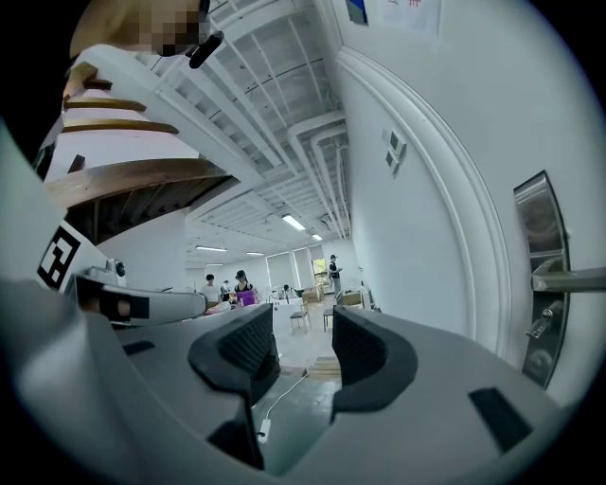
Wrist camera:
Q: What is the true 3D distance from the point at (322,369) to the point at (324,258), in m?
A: 3.02 m.
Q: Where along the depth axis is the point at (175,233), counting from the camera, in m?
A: 1.86 m.
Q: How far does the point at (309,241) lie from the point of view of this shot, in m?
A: 4.23 m.
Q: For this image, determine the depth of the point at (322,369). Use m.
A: 1.38 m.
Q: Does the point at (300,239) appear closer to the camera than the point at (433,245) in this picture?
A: No.
